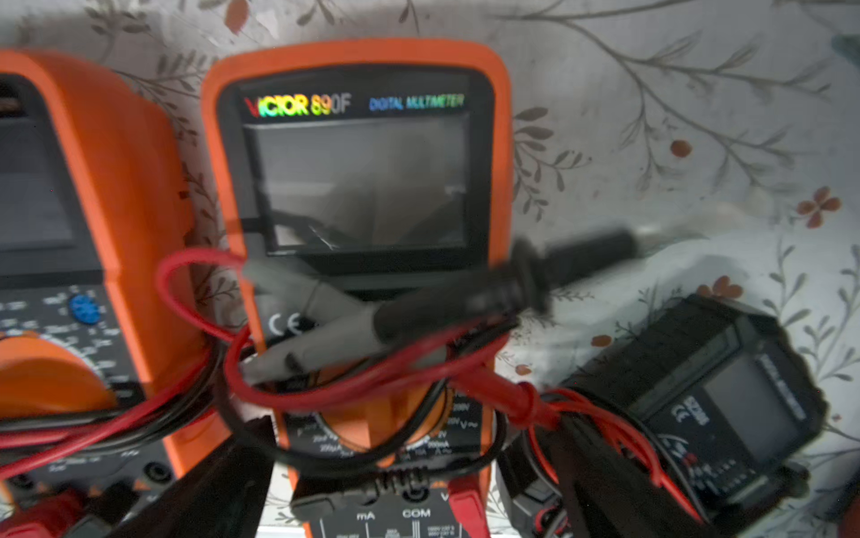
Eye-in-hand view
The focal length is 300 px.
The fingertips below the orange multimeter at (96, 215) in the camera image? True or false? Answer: True.
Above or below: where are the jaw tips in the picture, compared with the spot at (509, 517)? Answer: In the picture, the jaw tips are above the spot at (509, 517).
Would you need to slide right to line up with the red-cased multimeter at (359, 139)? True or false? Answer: False.
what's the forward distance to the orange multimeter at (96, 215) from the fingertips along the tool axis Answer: The approach-axis offset between the TCP and the orange multimeter at (96, 215) is 2.2cm.
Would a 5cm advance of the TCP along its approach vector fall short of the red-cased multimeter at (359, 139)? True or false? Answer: False.
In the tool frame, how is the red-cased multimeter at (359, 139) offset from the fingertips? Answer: The fingertips will meet the red-cased multimeter at (359, 139) after a gripper-frame move of 1.6cm to the left, 8.0cm up and 2.4cm forward.
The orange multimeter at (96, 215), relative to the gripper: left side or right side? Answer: In the photo, the orange multimeter at (96, 215) is found to the left of the gripper.
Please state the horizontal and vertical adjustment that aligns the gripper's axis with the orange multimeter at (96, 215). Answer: The alignment correction needed for the orange multimeter at (96, 215) in the gripper's frame is 9.5cm to the left and 6.0cm up.
